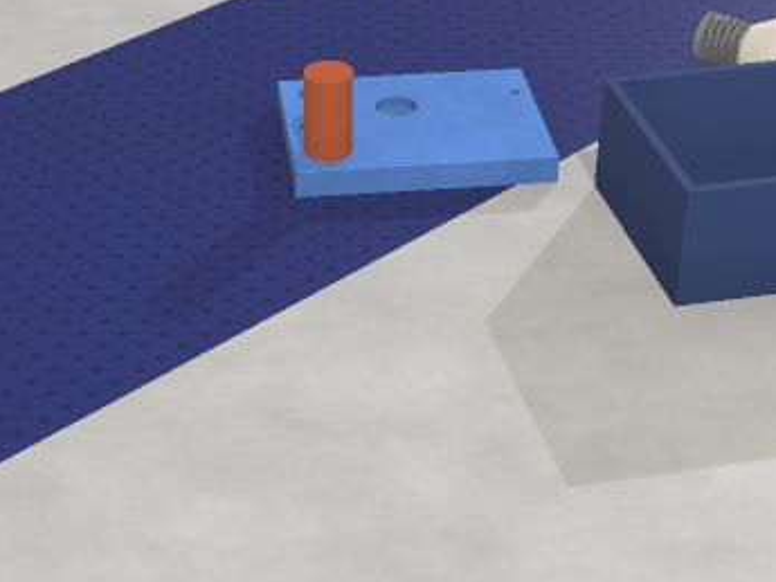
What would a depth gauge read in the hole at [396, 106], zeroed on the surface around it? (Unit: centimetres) About 0.5 cm
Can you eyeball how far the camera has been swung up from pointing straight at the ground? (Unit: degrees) About 56°
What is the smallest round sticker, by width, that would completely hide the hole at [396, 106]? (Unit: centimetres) About 2.1 cm
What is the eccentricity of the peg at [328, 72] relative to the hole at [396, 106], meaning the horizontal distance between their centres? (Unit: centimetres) About 5.5 cm
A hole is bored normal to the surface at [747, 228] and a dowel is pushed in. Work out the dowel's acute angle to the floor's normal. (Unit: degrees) About 90°
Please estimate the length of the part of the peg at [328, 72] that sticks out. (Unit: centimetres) About 4.2 cm
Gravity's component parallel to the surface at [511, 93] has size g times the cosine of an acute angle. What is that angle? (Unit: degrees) About 90°
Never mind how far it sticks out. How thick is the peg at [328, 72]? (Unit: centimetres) About 2.4 cm
